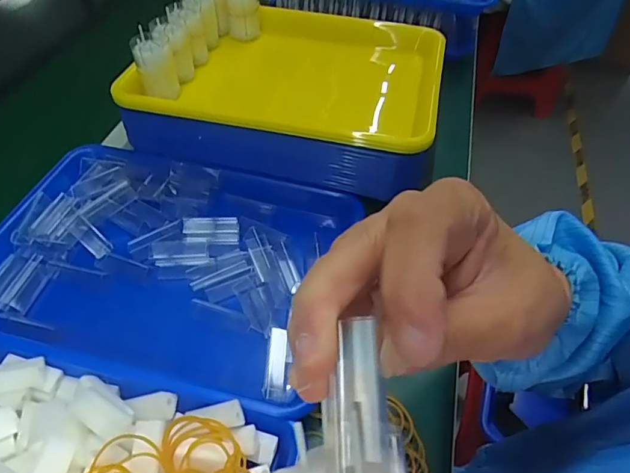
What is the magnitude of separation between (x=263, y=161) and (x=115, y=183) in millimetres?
152

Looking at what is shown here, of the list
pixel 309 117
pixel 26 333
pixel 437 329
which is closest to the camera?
pixel 437 329

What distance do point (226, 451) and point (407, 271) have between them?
0.23m

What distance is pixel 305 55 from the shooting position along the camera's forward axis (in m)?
0.66

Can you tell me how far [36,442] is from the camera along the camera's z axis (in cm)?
30.2

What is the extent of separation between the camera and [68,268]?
17.33 inches

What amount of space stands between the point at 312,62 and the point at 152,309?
421 millimetres

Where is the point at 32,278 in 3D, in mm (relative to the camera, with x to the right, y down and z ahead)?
(-258, 38, 438)

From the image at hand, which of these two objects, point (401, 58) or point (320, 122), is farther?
point (320, 122)

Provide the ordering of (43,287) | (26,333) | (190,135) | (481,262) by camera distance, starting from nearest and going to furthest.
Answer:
(481,262)
(26,333)
(43,287)
(190,135)

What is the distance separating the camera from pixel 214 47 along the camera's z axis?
0.62 metres

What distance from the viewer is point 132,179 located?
0.50 meters

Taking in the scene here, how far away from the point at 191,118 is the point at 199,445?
1.016 feet

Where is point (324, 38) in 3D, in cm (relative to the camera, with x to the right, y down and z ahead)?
(1.3, -25.6, 62.5)

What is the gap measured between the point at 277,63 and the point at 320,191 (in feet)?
0.86

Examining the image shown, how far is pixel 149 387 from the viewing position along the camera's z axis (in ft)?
1.16

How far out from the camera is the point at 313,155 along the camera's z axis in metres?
0.48

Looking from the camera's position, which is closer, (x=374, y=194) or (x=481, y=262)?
(x=481, y=262)

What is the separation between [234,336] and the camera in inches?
15.76

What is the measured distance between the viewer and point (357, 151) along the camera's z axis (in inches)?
18.38

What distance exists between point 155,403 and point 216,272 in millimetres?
134

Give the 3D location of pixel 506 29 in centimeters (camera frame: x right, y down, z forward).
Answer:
(60.8, -65.8, 154.3)

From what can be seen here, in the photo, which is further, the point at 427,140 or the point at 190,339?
the point at 427,140
